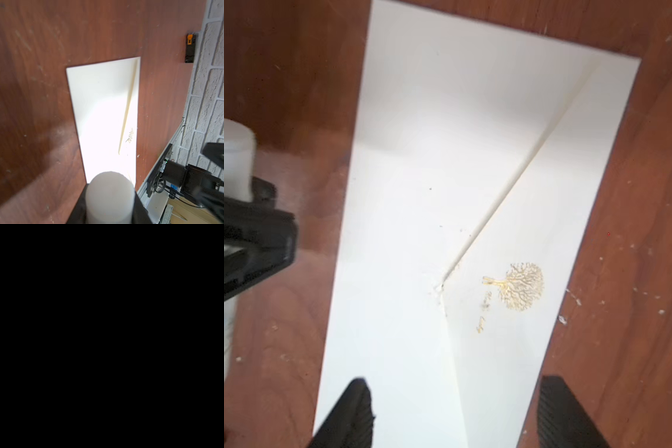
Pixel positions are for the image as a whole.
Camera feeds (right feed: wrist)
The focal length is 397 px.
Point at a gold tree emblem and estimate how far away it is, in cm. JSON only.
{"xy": [521, 287], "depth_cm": 18.9}
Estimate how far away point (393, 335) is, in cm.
20.2
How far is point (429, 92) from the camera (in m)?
0.169
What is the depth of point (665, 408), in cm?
20.3
